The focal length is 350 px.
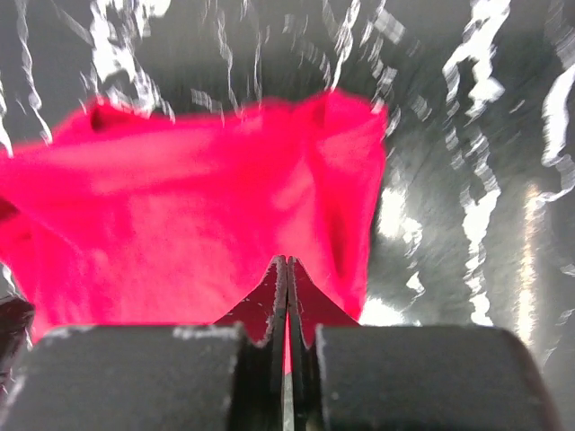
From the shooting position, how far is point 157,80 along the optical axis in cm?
22.1

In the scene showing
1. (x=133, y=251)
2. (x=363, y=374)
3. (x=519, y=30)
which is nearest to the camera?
(x=363, y=374)

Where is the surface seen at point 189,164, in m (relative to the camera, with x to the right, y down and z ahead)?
(-0.059, -0.032, 0.203)

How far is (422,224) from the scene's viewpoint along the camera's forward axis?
20.9 cm

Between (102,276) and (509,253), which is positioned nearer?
(509,253)

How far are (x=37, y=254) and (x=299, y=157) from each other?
18.6cm

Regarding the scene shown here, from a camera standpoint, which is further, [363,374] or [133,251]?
[133,251]

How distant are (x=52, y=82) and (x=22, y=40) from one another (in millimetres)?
32

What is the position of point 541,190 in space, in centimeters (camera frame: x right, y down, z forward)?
(13.9, -1.6, 19.4)

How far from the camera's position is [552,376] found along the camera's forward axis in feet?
0.693

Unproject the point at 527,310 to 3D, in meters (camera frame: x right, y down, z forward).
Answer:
(0.141, 0.054, 0.207)

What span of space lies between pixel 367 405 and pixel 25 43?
304 mm

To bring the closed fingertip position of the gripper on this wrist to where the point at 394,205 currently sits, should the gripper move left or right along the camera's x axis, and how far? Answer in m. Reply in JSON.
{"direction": "right", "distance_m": 0.064}

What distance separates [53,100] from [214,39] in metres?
0.121

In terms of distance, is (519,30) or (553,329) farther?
(553,329)

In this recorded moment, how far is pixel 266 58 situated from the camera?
20.7cm

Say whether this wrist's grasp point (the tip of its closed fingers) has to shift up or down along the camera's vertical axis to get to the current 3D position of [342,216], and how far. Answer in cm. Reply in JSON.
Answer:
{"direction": "up", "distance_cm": 2.1}

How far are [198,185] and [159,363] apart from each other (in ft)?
0.611

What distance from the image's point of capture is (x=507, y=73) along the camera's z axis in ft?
0.610

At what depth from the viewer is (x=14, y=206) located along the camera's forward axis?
22.5 cm

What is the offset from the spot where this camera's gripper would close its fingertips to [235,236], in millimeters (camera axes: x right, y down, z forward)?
(-32, -9, 65)

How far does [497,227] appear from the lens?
201mm

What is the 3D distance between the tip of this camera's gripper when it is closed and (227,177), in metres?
0.081

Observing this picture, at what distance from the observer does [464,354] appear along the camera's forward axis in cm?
3.2

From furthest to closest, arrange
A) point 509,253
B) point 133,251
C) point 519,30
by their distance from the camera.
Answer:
1. point 133,251
2. point 509,253
3. point 519,30

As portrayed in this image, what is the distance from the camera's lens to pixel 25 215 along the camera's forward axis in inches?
8.90

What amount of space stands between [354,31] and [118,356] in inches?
8.18
